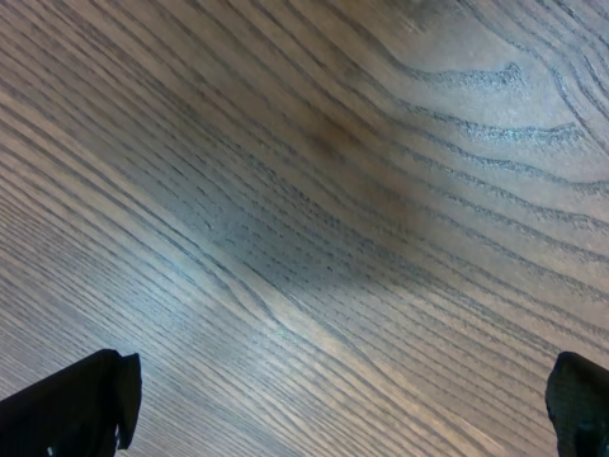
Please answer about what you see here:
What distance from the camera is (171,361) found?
196mm

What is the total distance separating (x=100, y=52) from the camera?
0.147 m

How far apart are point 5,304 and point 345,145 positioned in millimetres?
172

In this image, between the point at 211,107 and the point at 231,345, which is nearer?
the point at 211,107

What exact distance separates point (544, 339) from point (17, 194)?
0.227 m

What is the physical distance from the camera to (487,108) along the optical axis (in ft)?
0.450

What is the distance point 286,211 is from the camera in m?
0.161

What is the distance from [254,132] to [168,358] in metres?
0.115

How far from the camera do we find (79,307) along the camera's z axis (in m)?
0.191

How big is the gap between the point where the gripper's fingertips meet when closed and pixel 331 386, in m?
0.103

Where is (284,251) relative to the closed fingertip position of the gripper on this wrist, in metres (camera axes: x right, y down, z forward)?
(-0.012, -0.024, 0.072)

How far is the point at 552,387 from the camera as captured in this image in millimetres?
89

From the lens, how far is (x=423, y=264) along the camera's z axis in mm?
162

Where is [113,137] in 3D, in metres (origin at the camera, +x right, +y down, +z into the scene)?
(-0.072, -0.034, 0.159)

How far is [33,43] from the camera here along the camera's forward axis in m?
0.149

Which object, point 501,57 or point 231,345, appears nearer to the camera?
point 501,57

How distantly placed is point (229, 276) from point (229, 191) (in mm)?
37

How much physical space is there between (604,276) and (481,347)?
0.184 ft

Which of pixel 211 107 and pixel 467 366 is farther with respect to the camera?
pixel 467 366

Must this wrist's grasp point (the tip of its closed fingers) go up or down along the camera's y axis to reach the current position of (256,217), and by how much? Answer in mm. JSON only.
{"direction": "up", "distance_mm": 38}

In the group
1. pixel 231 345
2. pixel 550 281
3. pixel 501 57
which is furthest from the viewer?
pixel 231 345

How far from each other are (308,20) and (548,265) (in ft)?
0.416

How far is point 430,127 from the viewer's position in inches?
5.59

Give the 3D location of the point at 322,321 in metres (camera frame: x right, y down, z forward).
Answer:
(0.008, 0.040, 0.178)

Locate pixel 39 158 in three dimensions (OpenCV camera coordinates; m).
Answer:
(-0.103, -0.028, 0.166)

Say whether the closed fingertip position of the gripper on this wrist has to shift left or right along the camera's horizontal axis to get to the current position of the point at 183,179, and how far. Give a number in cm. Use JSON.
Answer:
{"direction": "left", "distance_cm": 5.1}

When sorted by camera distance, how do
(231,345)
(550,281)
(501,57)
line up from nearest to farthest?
(501,57) < (550,281) < (231,345)
